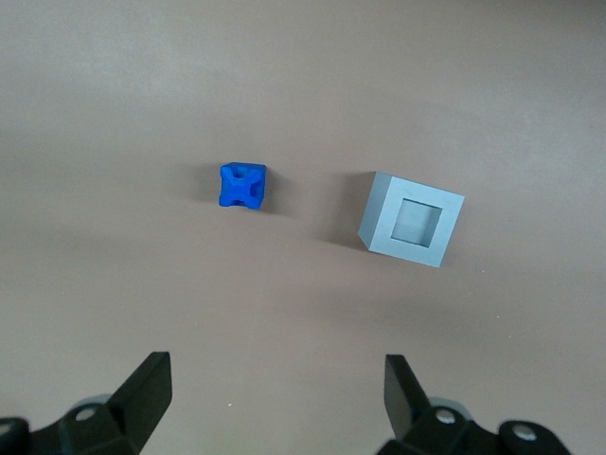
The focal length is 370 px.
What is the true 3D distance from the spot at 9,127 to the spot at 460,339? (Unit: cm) About 68.3 centimeters, straight-line.
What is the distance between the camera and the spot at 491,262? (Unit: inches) It's about 20.8 inches away.
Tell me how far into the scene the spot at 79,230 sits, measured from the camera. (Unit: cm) Roughly 48.5 centimeters from the viewpoint.
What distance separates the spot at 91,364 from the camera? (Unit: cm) It's 53.1 centimeters away.
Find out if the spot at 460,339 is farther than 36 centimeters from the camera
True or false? true
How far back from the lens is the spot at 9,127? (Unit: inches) About 17.7 inches.
